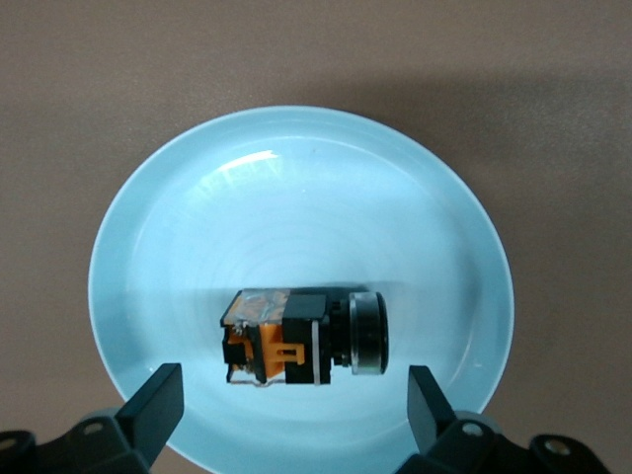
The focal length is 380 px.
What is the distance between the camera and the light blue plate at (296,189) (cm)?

16.5 centimetres

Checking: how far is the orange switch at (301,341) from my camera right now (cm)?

15.0 centimetres

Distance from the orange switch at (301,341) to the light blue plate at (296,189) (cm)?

6.4 centimetres

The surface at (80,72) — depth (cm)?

16.2 centimetres

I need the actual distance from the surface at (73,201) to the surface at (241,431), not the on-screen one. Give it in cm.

14.2 centimetres

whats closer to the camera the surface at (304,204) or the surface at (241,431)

the surface at (304,204)

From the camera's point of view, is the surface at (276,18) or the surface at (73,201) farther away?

the surface at (73,201)

